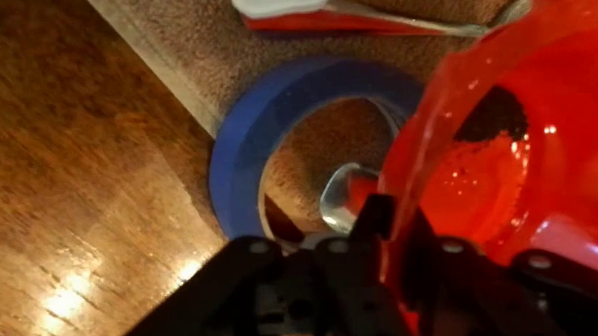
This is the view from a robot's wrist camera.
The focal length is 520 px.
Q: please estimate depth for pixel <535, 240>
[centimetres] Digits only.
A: 22.5
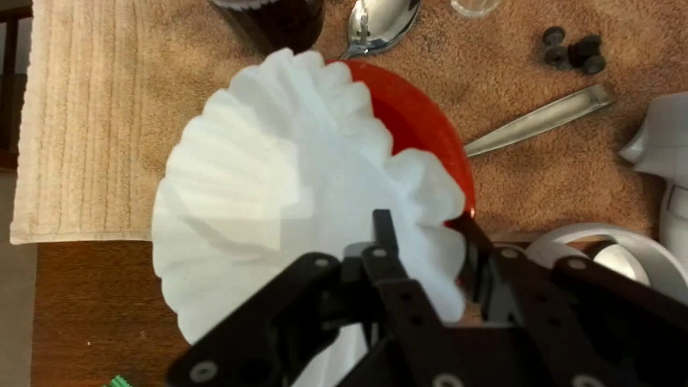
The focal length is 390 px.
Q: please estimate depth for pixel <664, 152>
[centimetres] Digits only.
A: 22.1
